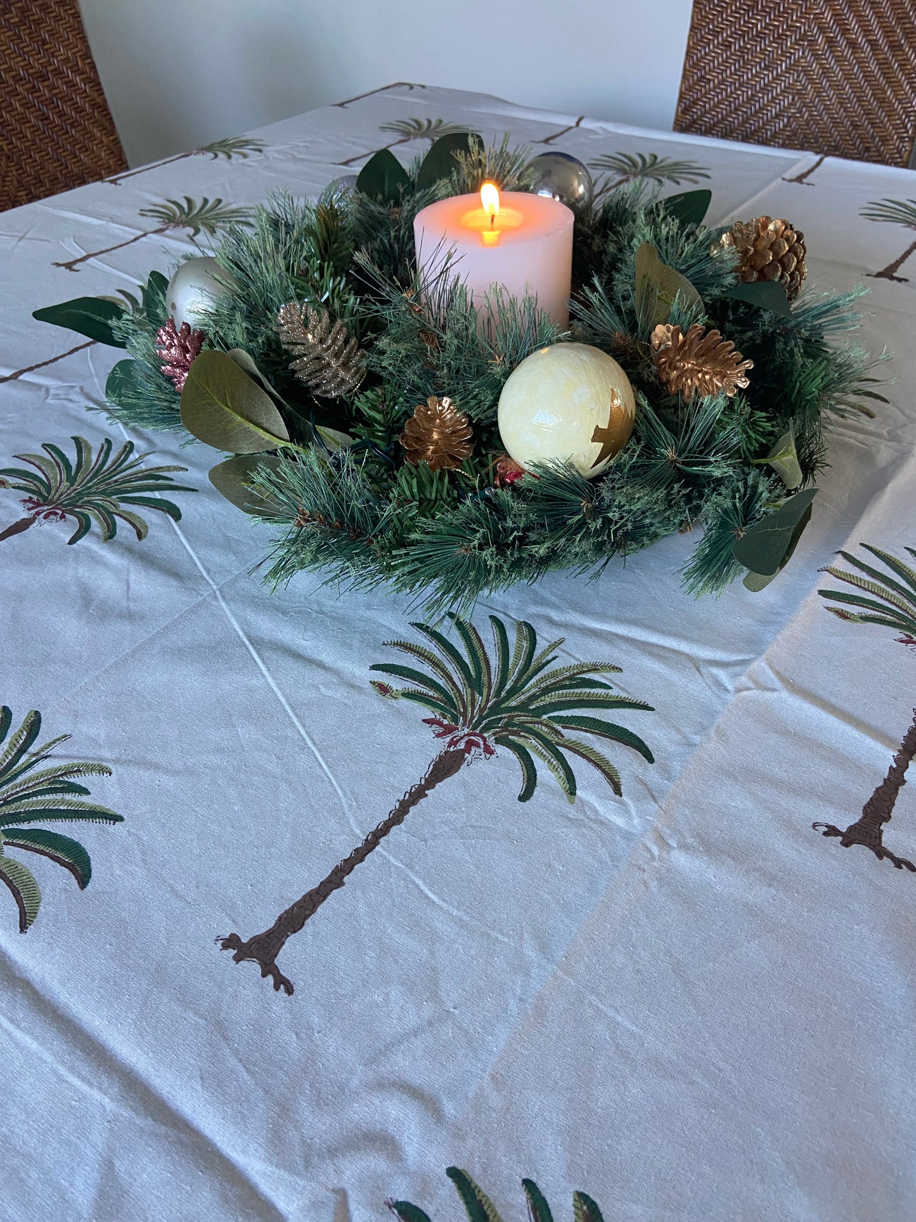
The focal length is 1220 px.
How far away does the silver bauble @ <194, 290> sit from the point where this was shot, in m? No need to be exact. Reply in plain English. 0.64 meters.
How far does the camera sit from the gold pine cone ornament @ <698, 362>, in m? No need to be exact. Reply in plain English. 0.55 meters, roughly.
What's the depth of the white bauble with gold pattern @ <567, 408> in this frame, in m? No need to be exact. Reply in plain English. Looks like 0.52 meters.
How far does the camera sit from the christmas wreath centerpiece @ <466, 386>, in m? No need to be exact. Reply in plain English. The depth is 0.56 meters.
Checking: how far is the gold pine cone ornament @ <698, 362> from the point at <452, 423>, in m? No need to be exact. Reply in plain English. Roughly 0.11 meters.
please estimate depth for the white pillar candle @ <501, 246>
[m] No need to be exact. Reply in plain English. I'd estimate 0.59 meters.
